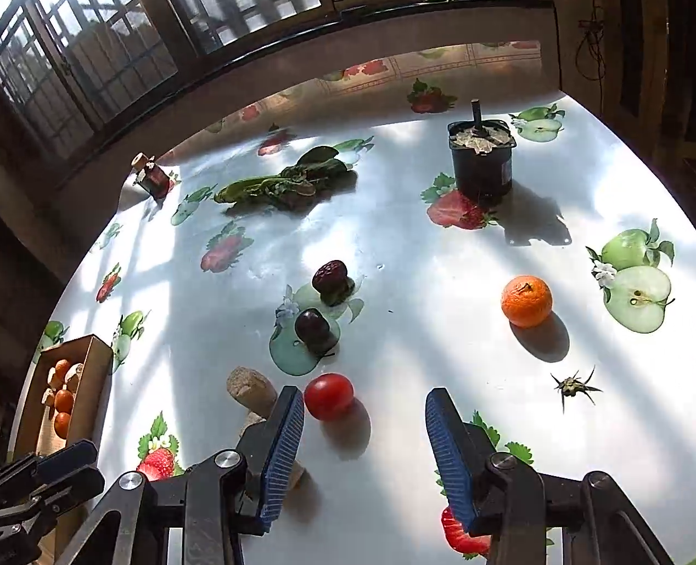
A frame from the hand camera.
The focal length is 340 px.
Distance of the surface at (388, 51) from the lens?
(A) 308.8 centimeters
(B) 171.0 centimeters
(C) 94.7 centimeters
(C)

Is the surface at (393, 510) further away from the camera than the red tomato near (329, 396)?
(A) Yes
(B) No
(B)

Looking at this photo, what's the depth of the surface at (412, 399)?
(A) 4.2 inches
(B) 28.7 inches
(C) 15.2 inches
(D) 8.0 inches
(D)

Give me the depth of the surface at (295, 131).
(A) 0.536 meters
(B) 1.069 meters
(A)

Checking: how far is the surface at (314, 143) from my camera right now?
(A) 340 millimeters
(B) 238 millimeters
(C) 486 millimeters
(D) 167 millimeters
(C)

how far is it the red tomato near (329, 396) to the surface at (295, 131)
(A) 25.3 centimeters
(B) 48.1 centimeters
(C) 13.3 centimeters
(B)

